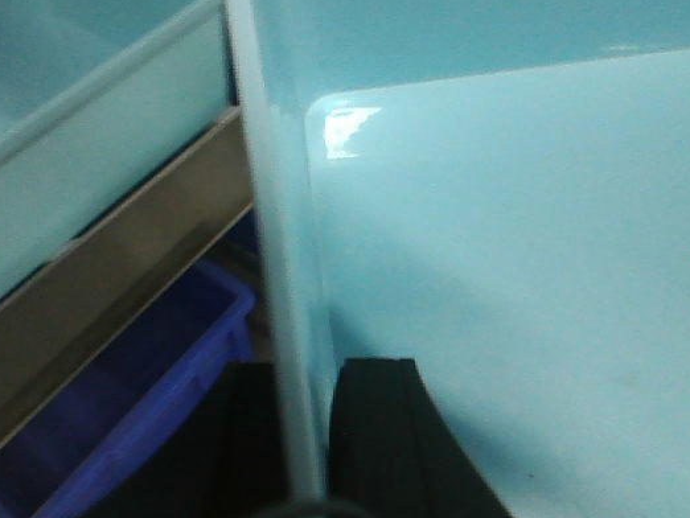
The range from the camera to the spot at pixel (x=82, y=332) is 15.6 in.
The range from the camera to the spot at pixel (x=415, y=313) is 7.2 in.
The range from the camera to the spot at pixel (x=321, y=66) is 7.6 in.
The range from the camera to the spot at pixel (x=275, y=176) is 4.0 in.
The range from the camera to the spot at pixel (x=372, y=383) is 3.7 in.
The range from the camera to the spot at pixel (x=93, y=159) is 13.5 in.
